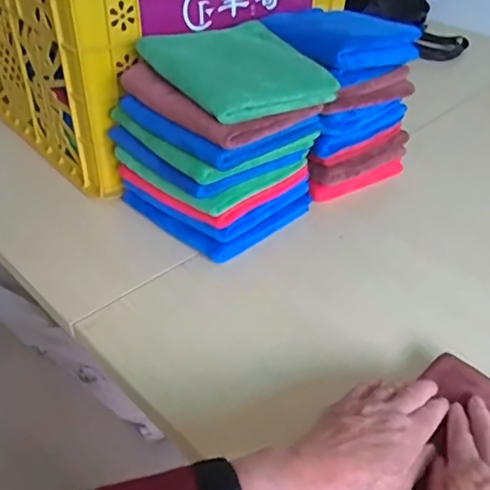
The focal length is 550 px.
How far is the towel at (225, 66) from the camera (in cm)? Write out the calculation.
Endpoints: (136, 42), (338, 88)
Real size ≈ 22.4 cm
Size in pixels = √((338 - 136)² + (88 - 42)²) = 207 px
Depth = focal length × real size / size in pixels = 550 × 22.4 / 207 = 59.5 cm
